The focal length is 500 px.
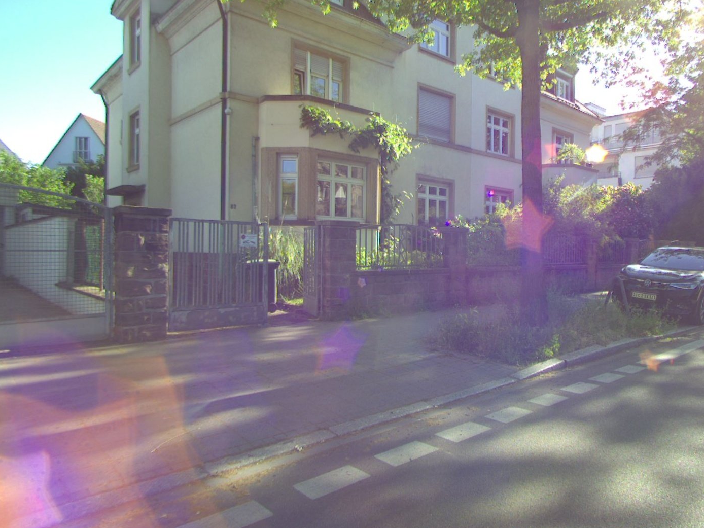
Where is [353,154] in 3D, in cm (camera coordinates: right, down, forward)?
(7, -299, 1431)

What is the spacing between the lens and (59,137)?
55524mm

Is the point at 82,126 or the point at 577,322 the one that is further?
the point at 82,126

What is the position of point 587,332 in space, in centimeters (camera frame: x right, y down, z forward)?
(374, 105, 773)

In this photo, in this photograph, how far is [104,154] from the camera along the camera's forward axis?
75.1ft

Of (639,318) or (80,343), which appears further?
(639,318)

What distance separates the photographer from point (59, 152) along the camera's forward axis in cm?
5596

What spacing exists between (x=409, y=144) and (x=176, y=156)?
24.0 feet

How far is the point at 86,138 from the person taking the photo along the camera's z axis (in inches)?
2189

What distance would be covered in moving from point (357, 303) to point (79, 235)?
5536mm

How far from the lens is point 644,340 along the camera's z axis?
8.14 meters

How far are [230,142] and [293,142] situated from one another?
1.61 metres

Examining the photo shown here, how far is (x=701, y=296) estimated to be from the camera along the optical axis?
32.0ft

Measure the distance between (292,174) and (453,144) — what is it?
770 centimetres

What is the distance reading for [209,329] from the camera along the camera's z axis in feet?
26.9

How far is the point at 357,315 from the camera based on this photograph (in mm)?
9555

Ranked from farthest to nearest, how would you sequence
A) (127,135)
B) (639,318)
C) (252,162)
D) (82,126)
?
1. (82,126)
2. (127,135)
3. (252,162)
4. (639,318)

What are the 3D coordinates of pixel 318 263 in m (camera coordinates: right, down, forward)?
(-0.60, -0.01, 9.46)

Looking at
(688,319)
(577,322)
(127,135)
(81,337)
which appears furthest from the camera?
(127,135)

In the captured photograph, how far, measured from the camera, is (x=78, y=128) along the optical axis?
182 ft

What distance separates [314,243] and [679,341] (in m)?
6.72

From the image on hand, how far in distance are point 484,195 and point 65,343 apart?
16.2 m

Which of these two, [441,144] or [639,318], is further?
[441,144]
